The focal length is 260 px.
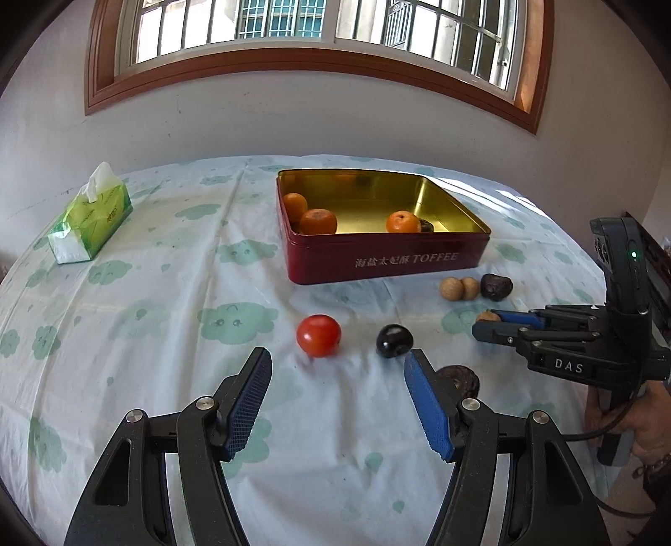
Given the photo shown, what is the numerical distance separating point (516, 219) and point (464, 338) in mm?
423

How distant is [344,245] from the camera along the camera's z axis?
0.217 meters

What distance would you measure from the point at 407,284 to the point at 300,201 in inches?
6.16

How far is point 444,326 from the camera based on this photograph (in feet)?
0.707

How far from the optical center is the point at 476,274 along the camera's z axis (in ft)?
0.920

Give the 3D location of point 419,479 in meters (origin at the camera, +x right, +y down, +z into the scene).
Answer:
(0.051, 0.120, 0.120)

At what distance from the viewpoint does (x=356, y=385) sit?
169 millimetres

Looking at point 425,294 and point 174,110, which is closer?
point 425,294

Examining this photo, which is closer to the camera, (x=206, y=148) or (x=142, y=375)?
(x=142, y=375)

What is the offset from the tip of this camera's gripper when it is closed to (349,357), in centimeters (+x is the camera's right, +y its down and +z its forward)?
(0.9, 1.8, 5.5)

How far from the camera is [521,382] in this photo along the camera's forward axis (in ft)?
0.572

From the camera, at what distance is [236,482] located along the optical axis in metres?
0.109

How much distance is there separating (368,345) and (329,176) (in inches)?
10.02

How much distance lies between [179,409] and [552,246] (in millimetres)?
636

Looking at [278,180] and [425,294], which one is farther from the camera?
[278,180]

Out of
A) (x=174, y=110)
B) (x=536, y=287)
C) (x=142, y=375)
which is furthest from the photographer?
(x=174, y=110)

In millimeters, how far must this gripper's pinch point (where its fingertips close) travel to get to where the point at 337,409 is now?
52

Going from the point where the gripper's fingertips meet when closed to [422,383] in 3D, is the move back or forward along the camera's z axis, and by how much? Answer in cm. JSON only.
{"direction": "back", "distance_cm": 3.9}

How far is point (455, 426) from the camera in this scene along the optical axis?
65 mm

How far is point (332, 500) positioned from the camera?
0.109 meters

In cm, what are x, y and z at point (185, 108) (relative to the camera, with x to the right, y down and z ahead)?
(-41.0, -47.6, 48.6)

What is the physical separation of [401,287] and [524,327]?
12.4 cm

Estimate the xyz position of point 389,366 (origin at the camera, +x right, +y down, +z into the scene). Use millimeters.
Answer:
(39, 61, 182)

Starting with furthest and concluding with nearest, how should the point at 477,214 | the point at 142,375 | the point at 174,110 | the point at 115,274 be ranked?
the point at 174,110 > the point at 477,214 > the point at 115,274 > the point at 142,375

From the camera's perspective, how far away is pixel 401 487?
0.117 meters

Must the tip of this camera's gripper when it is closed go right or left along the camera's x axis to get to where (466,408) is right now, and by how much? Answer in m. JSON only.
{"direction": "right", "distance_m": 0.043}

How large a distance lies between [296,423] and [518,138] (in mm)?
1046
